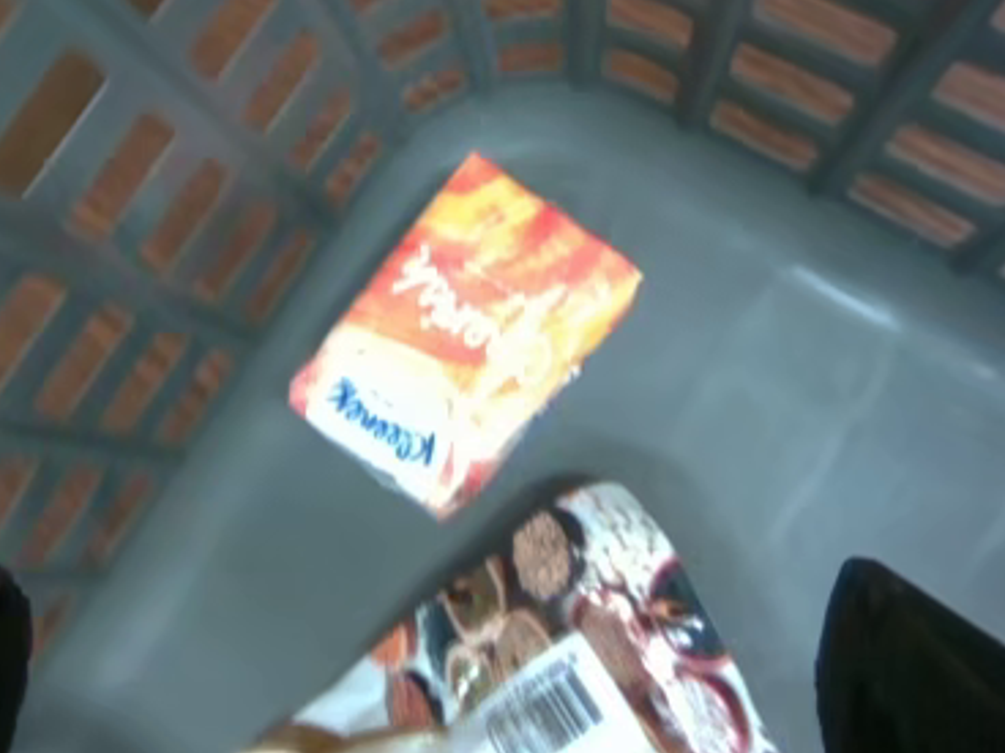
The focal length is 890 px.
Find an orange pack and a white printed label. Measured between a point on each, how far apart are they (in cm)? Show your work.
Orange pack: pixel (498, 296), depth ≈ 20.9 cm
White printed label: pixel (553, 737), depth ≈ 18.8 cm
Difference in the image plane ≈ 9.5 cm
Depth difference = 20.9 - 18.8 = 2.1 cm
Total distance = √(difference in the image plane² + depth difference²) = √(9.5² + 2.1²) = 9.7 cm
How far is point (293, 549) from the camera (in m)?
0.23
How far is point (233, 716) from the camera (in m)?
0.23
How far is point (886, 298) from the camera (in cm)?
21.3
